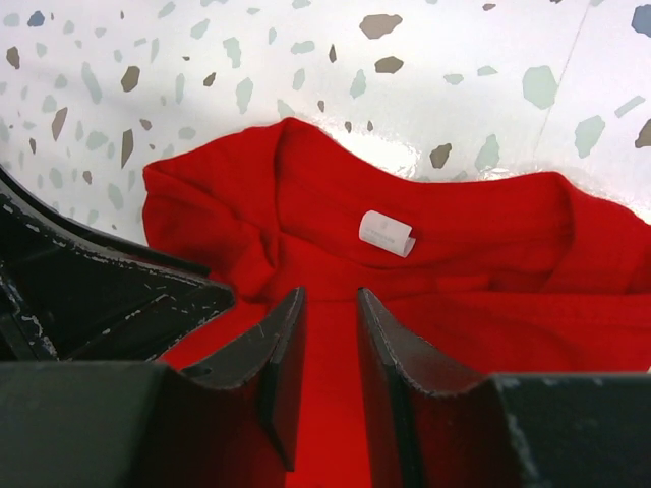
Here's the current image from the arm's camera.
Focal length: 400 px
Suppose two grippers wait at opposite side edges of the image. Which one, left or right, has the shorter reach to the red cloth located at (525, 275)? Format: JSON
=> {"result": "right"}
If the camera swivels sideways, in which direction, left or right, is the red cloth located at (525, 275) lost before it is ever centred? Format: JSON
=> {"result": "left"}
